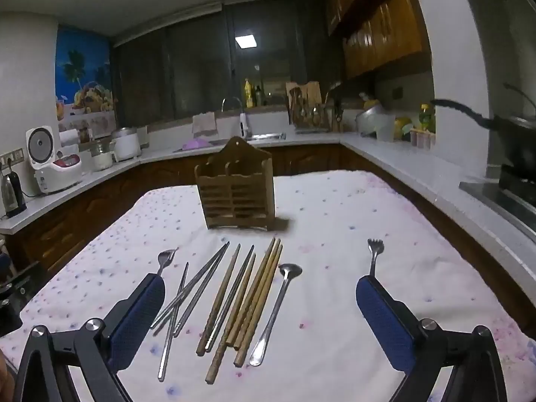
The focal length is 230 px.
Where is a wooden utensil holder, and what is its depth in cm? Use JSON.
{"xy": [236, 189], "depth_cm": 44.6}
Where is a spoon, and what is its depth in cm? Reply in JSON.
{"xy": [290, 270], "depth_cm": 33.3}
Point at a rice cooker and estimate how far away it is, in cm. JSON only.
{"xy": [124, 145], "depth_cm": 163.9}
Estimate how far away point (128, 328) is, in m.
0.07
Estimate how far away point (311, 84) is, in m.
1.61
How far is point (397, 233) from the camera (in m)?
0.38
